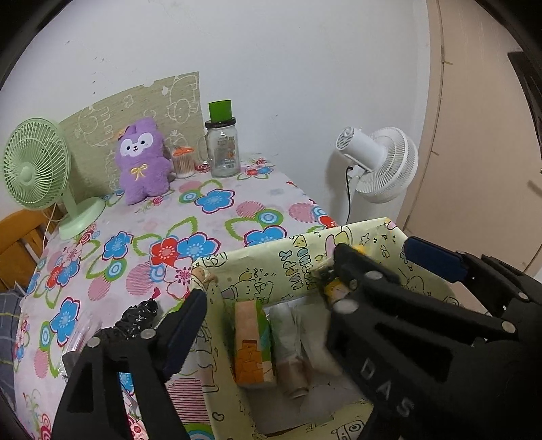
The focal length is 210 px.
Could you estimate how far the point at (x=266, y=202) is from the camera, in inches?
15.7 inches
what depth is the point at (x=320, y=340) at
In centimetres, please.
16.9 centimetres
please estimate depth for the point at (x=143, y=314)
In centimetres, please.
19.0 centimetres
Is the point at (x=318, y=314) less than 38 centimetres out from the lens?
yes
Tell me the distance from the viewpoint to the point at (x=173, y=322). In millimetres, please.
75 millimetres
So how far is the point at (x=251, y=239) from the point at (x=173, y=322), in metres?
0.247 metres
